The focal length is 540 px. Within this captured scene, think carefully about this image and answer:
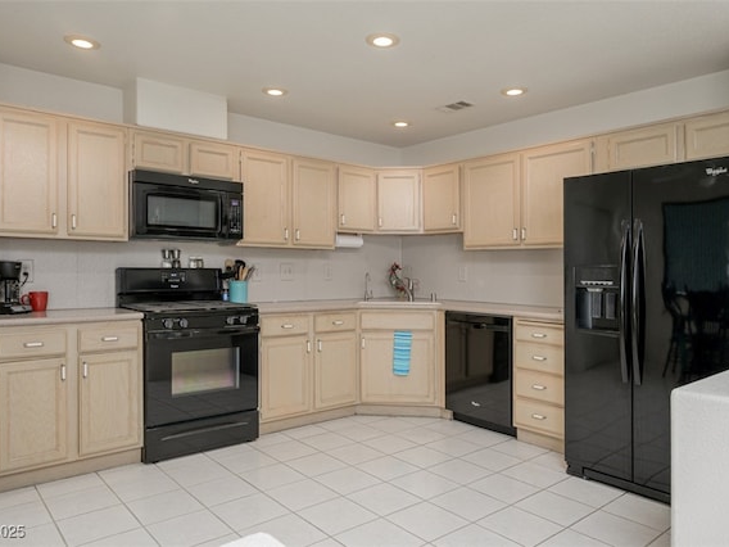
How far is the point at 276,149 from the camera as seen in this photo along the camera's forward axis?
4.51 metres

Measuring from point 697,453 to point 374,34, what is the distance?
2.49 meters

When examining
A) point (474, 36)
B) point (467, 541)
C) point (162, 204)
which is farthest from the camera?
point (162, 204)

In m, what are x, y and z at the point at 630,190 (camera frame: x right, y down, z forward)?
(1.50, -0.47, 3.06)

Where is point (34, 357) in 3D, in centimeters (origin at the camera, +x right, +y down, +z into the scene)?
(-187, 47, 306)

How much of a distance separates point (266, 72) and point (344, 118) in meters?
1.17

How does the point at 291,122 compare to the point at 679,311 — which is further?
the point at 291,122

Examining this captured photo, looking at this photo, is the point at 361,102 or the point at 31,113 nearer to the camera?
the point at 31,113

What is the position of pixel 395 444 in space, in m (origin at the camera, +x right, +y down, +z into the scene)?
(0.22, 1.22, 3.86)

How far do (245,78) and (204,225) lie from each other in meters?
1.07

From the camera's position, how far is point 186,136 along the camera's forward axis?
12.8ft

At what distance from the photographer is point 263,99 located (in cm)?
415

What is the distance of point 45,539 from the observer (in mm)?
2467

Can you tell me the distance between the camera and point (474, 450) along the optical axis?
376 centimetres

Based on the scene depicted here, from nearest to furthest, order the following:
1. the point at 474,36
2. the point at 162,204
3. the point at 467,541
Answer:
the point at 467,541 < the point at 474,36 < the point at 162,204

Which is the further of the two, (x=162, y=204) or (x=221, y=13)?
(x=162, y=204)

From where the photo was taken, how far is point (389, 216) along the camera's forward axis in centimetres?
506

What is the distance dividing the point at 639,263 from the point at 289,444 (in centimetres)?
256

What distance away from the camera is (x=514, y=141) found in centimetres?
470

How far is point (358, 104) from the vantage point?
4246mm

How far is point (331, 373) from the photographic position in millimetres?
4425

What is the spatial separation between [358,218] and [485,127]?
1.42 meters

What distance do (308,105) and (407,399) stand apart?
99.7 inches
